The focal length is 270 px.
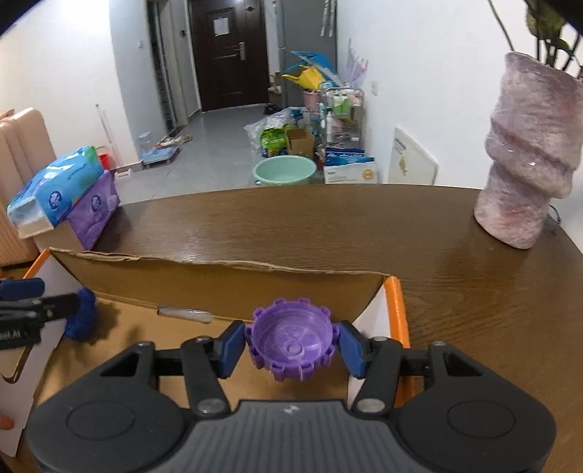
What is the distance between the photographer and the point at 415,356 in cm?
8.9

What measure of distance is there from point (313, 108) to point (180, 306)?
2.311 metres

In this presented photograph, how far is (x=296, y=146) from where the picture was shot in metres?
1.934

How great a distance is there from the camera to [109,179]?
1.111ft

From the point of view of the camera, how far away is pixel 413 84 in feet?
2.794

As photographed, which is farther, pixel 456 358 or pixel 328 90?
pixel 328 90

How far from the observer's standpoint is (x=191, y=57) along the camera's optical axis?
3.153 m

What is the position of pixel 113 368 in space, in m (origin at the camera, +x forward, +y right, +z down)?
(0.068, -0.057, 0.034)

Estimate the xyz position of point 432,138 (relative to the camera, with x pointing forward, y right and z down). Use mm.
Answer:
(809, 503, -445)

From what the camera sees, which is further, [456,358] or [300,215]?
[300,215]

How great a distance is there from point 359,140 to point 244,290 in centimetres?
177.7

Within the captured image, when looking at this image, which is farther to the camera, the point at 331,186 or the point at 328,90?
the point at 328,90

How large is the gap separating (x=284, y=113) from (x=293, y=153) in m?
0.592

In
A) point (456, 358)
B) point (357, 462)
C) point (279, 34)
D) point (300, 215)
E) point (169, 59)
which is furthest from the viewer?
point (169, 59)

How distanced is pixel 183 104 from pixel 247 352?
4.062 meters

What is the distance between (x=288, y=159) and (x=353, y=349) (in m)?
1.862

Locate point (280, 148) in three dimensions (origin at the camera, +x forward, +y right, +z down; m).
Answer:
(2.147, -0.103, -0.960)

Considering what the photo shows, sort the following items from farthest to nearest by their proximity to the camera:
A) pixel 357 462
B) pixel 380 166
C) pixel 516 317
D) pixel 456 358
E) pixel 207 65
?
pixel 207 65 → pixel 380 166 → pixel 516 317 → pixel 456 358 → pixel 357 462

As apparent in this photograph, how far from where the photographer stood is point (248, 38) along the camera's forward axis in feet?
9.948

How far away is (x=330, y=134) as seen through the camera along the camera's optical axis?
5.429 feet

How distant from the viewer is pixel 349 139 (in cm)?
167.6

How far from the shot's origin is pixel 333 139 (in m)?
1.670

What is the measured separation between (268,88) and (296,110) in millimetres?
1953
